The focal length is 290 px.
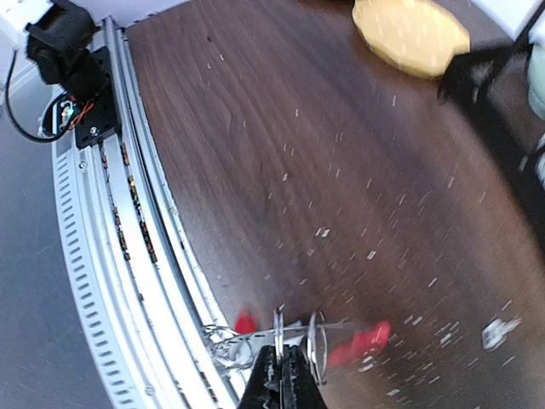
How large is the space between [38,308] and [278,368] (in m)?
0.34

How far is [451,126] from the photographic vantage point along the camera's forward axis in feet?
1.03

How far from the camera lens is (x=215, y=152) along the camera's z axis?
309mm

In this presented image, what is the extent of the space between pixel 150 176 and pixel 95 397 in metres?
0.26

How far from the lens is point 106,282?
0.863 feet

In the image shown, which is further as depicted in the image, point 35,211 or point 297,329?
point 35,211

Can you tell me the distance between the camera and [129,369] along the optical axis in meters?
0.23

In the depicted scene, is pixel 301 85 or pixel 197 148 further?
pixel 301 85

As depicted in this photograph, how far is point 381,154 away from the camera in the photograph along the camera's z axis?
30.3 centimetres

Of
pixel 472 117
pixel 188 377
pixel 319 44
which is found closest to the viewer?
pixel 188 377

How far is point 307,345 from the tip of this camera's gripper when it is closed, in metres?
0.17

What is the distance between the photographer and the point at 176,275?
267 mm

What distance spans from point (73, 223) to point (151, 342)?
16.7cm

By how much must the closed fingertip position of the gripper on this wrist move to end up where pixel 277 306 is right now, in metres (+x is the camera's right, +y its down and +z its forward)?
(-0.001, 0.042, 0.164)

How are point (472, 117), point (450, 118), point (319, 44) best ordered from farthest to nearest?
point (319, 44) → point (450, 118) → point (472, 117)

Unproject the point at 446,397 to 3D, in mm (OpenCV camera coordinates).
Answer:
(176, 202, 215)

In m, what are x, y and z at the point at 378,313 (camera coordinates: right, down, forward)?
(0.097, 0.106, 0.250)

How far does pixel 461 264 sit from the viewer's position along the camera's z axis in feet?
0.85

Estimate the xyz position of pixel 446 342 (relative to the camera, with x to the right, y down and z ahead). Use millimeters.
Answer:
(173, 142, 235)

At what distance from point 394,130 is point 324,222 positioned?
142mm

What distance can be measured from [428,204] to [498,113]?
133 millimetres

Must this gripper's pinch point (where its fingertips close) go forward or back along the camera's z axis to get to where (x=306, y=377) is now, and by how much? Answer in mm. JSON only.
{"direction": "back", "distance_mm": 22}

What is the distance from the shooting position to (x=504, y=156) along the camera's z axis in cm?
25.6

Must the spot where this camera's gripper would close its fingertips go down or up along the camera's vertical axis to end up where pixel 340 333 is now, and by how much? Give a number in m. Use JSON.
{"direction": "down", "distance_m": 0.067}

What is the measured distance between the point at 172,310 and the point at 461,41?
54.9 centimetres

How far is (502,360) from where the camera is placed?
221 mm

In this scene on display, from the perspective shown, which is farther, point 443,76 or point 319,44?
point 319,44
